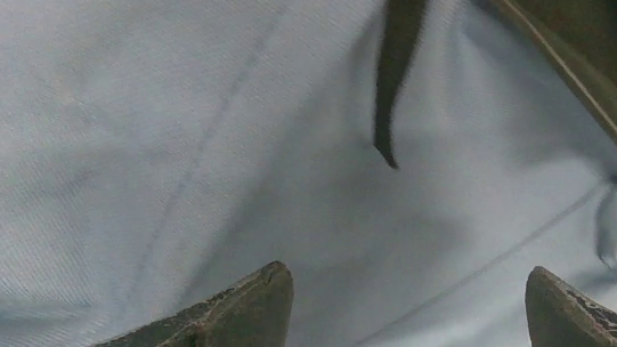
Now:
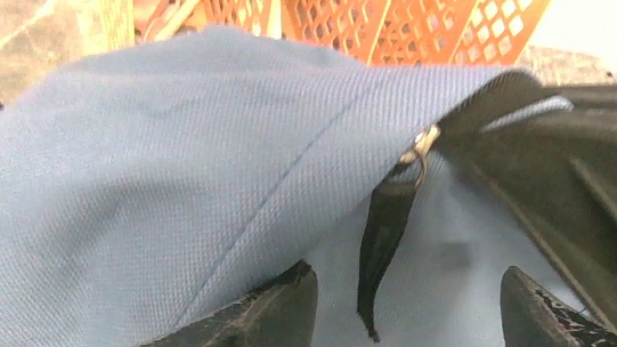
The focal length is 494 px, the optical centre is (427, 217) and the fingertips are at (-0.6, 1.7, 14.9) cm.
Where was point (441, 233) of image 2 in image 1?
[454, 85]
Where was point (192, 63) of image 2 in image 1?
out of view
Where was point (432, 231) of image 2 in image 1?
[444, 82]
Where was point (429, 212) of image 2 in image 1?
[439, 59]
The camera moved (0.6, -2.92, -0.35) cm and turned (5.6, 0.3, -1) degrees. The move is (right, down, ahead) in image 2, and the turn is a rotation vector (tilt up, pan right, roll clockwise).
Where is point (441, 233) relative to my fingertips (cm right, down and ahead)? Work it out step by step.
Same point in image 1: (454, 85)
Lens distortion: small
Corrected for the turn = (454, 85) rotated by (-5.6, -0.3, 1) degrees = (453, 136)
Shift in y = 136 - 233 = -97 px
Pixels from centre = 136 - 217 = -81 px
Depth = (focal length * move down - pixels from centre * move ahead) / shift = (494 * (-2.92) - (-81) * (-0.35)) / (-97) = (-1442.48 - 28.35) / (-97) = -1470.83 / (-97) = 15.2 cm
Right of the camera = (x - centre x) * depth / focal length = (441 - 427) * 15.2 / 494 = 0.4 cm
Down from the camera = (y - centre y) * depth / focal length = (233 - 217) * 15.2 / 494 = 0.5 cm
Offset = (right, down, depth) - fingertips = (0.4, 0.5, 15.2) - (-0.6, 1.7, 14.9) = (1.0, -1.2, 0.3) cm
If I closed now, would that point be between the fingertips? maybe
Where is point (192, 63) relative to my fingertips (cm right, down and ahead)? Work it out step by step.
Same point in image 1: out of view, so can't triangulate
Depth ≈ 13.0 cm
Right of the camera = (x - centre x) * depth / focal length = (192 - 427) * 13.0 / 494 = -6.2 cm
Down from the camera = (y - centre y) * depth / focal length = (63 - 217) * 13.0 / 494 = -4.1 cm
Offset = (right, down, depth) - fingertips = (-6.2, -4.1, 13.0) - (-0.6, 1.7, 14.9) = (-5.6, -5.8, -1.9) cm
If I closed now, would that point be between the fingertips? no
